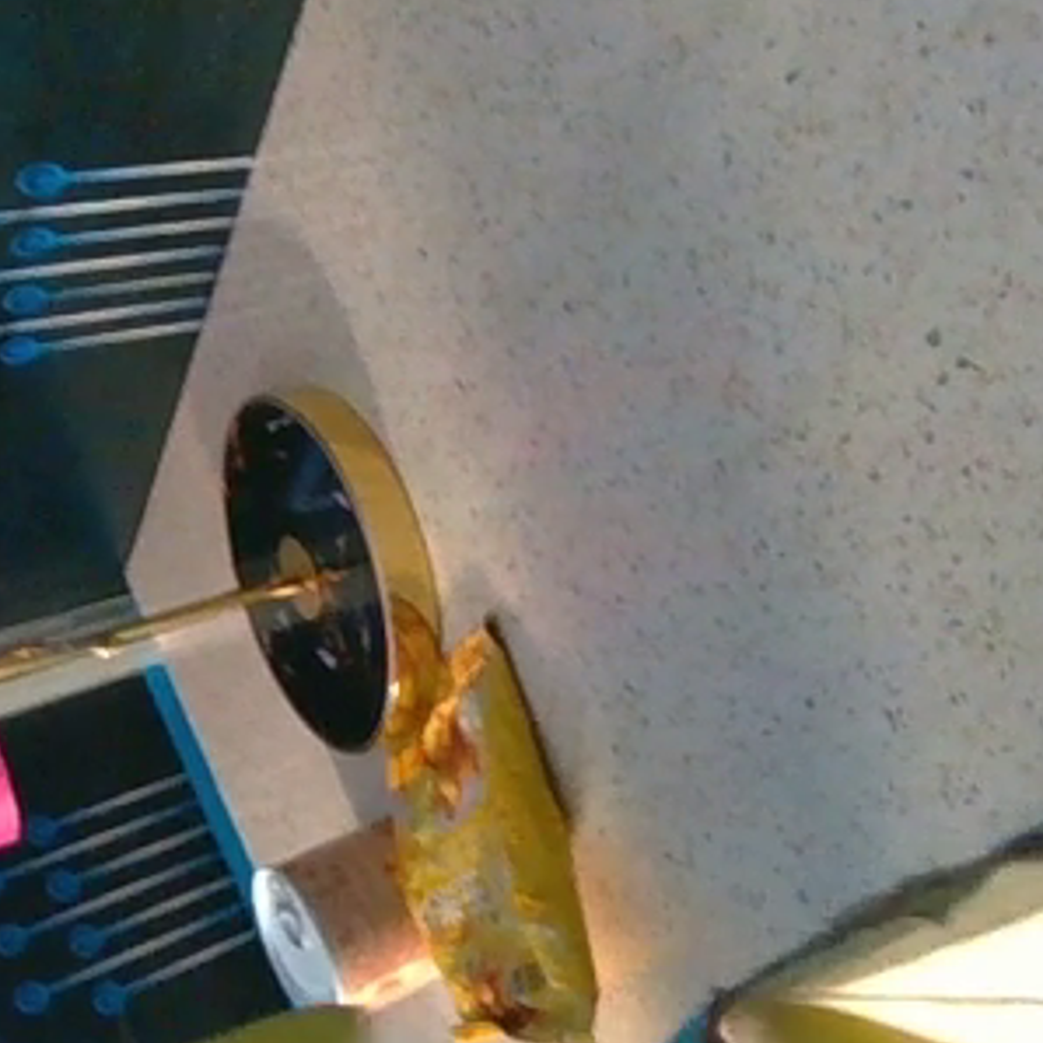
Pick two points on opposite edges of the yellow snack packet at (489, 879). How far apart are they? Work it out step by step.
Real size ≈ 14.0 cm
Opposite edges: (449, 656), (518, 1038)
Size in the image = √((518 − 449)² + (1038 − 656)²) = 388 px
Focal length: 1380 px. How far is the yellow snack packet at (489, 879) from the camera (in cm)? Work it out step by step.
Distance from the camera = focal length × real size ÷ size in the image = 1380 × 14.0 ÷ 388 = 49.8 cm
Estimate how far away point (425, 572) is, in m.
0.52
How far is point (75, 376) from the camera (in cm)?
63.1
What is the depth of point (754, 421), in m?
0.36
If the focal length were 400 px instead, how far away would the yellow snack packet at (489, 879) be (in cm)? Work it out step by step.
Distance from the camera = focal length × real size ÷ size in the image = 400 × 14.0 ÷ 388 = 14.4 cm
